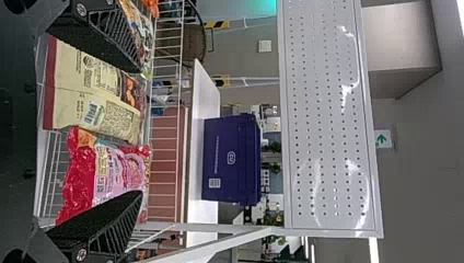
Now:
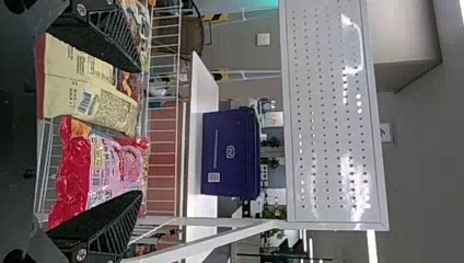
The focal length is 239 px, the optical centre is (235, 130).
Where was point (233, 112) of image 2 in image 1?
[234, 118]
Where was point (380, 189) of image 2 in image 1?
[374, 197]
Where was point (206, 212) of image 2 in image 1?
[206, 217]
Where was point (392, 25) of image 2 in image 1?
[392, 33]
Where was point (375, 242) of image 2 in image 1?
[378, 249]
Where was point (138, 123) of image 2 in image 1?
[141, 131]
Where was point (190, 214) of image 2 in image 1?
[191, 219]
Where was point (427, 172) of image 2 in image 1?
[428, 179]
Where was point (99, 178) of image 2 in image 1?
[103, 185]
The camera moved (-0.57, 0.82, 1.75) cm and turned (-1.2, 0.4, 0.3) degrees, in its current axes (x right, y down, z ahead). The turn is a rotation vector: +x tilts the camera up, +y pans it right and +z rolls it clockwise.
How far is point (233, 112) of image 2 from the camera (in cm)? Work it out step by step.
Match in image 1: (234, 118)
Lens distortion: small
With the camera's turn undone = (234, 118) rotated by (1.2, -0.4, -0.3) degrees = (232, 113)
Parallax in x = 232 - 233 = -1 px, too small to triangulate
Depth by eye: about 142.1 cm
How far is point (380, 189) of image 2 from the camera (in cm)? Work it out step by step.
Match in image 1: (374, 197)
Lens distortion: small
With the camera's turn undone = (374, 197) rotated by (1.2, -0.4, -0.3) degrees = (371, 191)
Parallax in x = 371 - 380 = -9 px, too small to triangulate
Depth by eye: about 46.6 cm
